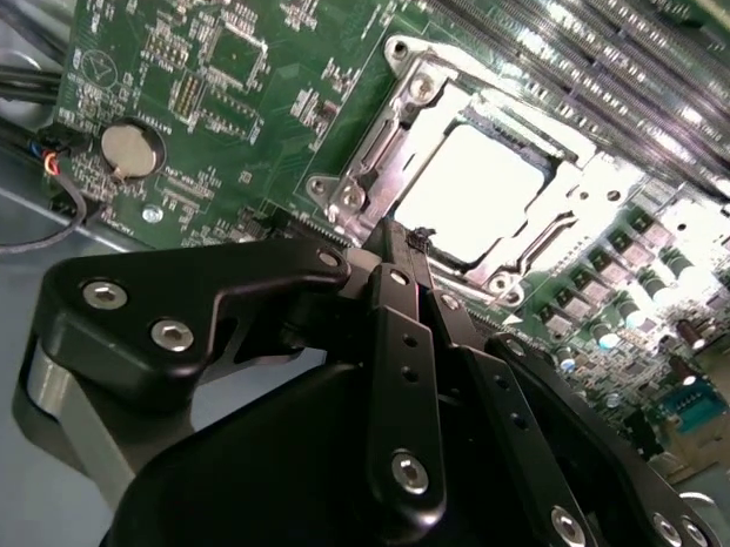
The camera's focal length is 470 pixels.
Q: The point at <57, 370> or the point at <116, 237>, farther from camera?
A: The point at <116, 237> is further.
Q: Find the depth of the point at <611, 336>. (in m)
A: It's 0.198 m away.
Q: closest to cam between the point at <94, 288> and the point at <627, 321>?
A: The point at <94, 288> is closer.
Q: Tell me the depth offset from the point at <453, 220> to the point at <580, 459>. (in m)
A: My estimate is -0.078 m.
